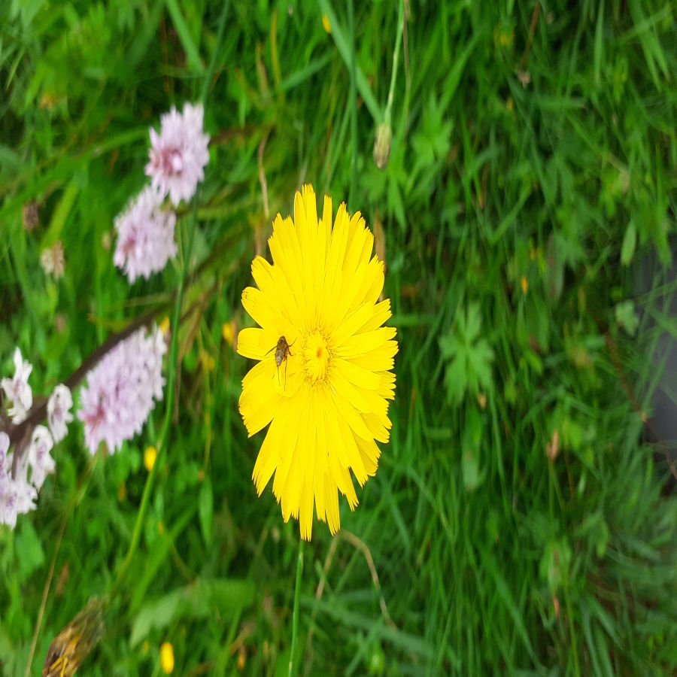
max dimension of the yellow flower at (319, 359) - 42 mm.
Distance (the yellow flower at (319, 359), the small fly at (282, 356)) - 5 mm.
